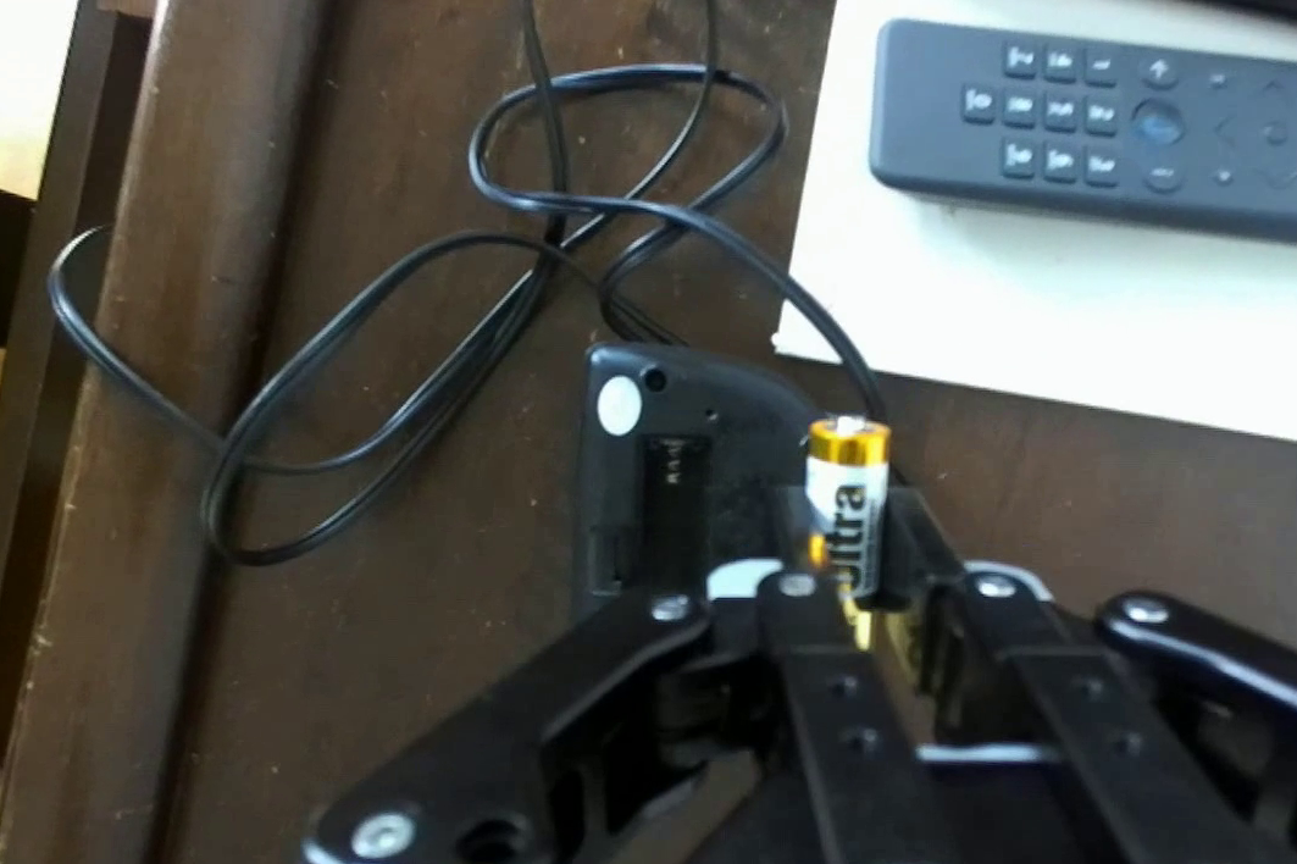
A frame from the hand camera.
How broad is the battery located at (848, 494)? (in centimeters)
Approx. 1.2cm
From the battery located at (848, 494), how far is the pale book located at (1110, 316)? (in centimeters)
Approx. 12.5cm
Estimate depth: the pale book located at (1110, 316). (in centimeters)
Approx. 23.6cm
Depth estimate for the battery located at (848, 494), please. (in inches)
Approx. 6.1in
